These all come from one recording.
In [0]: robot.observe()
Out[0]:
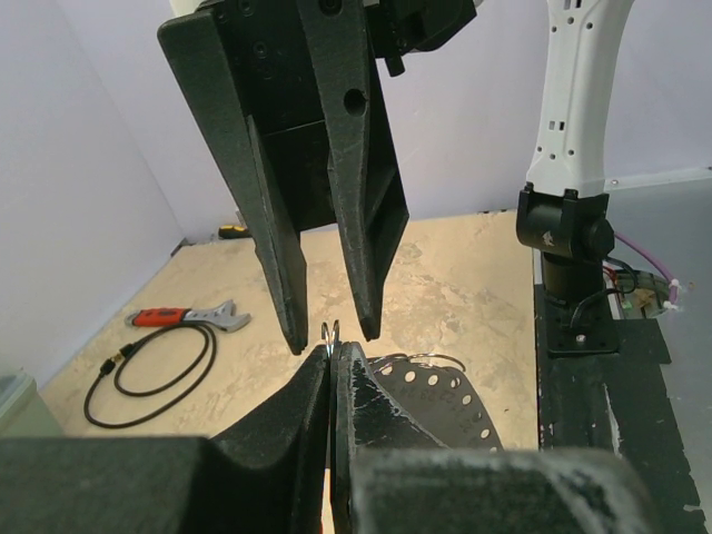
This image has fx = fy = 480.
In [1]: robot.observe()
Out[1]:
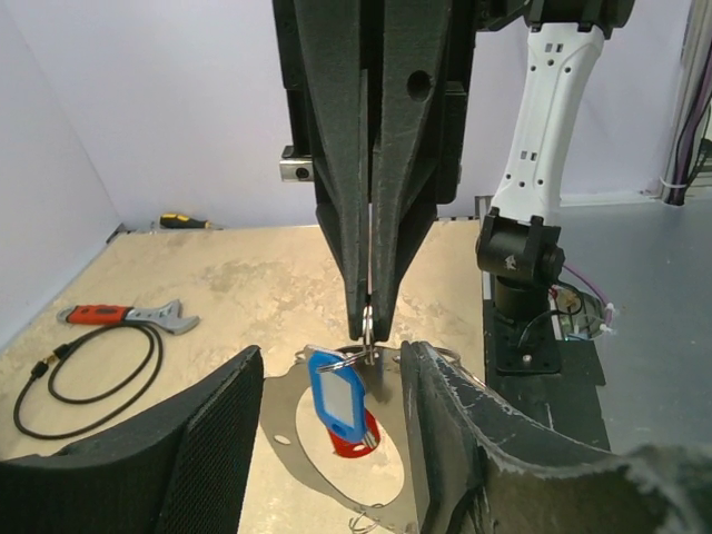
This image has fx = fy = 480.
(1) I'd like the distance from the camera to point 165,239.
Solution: 92.4 cm
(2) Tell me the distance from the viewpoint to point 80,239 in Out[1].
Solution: 92.1 cm
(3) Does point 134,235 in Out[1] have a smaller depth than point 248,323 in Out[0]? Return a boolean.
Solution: false
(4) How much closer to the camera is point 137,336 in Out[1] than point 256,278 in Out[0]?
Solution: 12.0 cm
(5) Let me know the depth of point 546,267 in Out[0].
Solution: 53.2 cm
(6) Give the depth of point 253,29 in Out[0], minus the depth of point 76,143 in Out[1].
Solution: -75.0 cm
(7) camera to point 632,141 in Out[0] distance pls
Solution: 71.1 cm
